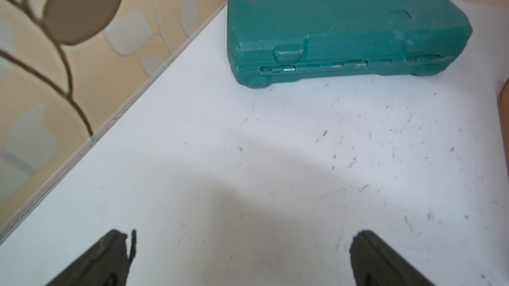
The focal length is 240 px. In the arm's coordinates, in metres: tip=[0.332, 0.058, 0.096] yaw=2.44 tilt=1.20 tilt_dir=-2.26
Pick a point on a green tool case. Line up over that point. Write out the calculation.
Green tool case: at (343, 19)
Spot straight below the gripper: (246, 279)
Error right in the picture ~ 0.104 m
Error up in the picture ~ 0.201 m
Picture right, in the arm's axes = (cos(yaw), sin(yaw)) = (cos(2.44), sin(2.44)) = (-0.764, 0.645)
Picture up, in the arm's axes = (-sin(yaw), cos(yaw)) = (-0.645, -0.764)
Move = error right * picture right + error up * picture up = 0.104 * (-0.764, 0.645) + 0.201 * (-0.645, -0.764) = (-0.209, -0.086) m
Target = tip + move = (0.332, 0.058) + (-0.209, -0.086) = (0.123, -0.028) m
Distance to move = sqrt((-0.209)**2 + (-0.086)**2) = 0.226 m
Lined up before the move (within 0.02 m)? 0.226 >= 0.02, so no
